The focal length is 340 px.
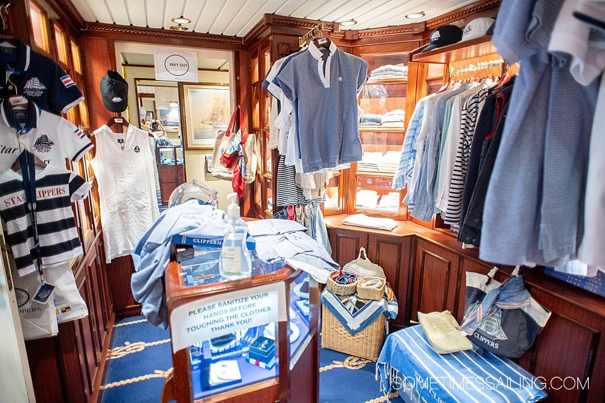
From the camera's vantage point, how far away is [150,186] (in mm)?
2977

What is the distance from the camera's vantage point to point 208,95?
180 inches

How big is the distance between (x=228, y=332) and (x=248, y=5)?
2.12 meters

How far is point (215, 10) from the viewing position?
2400mm

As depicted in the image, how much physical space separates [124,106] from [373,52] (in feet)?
7.03

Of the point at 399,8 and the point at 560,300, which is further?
the point at 399,8

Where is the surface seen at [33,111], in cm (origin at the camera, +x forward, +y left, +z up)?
(156, 123, 41)

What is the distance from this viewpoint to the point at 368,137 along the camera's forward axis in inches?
126

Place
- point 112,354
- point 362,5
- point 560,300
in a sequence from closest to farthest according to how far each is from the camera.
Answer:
point 560,300
point 362,5
point 112,354

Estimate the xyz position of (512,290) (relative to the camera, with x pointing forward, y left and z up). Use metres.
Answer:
(1.95, -1.21, -0.51)

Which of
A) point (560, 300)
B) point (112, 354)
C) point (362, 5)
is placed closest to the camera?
point (560, 300)

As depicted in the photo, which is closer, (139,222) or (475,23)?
(475,23)

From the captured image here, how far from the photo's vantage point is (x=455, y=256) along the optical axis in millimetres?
2459

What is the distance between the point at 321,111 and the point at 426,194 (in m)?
0.92

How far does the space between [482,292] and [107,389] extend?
262cm

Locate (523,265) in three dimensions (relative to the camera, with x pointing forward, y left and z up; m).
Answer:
(2.08, -1.36, -0.40)

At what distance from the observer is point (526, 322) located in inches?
75.1

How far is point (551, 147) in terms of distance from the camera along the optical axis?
2.75 feet

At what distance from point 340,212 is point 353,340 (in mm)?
1172

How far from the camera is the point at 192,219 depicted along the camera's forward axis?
1330 millimetres

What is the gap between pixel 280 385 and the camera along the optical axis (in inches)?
48.6

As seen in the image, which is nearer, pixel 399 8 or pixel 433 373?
pixel 433 373

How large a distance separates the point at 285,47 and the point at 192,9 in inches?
27.5
